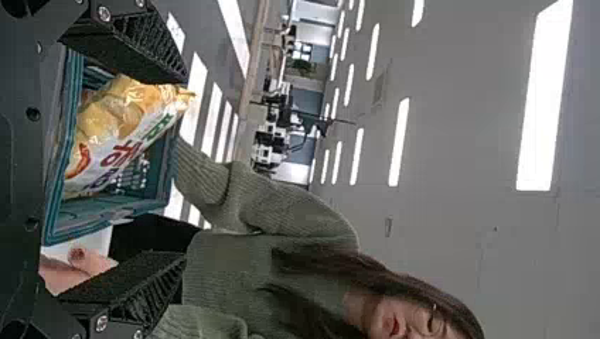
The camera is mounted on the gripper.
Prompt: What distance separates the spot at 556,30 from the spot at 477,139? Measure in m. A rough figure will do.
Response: about 0.9 m

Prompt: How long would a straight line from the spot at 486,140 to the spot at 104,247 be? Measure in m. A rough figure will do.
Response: about 2.7 m

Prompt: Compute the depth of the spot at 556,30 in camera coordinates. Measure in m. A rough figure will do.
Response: about 2.0 m

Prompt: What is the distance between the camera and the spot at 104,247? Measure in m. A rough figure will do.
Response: about 0.7 m

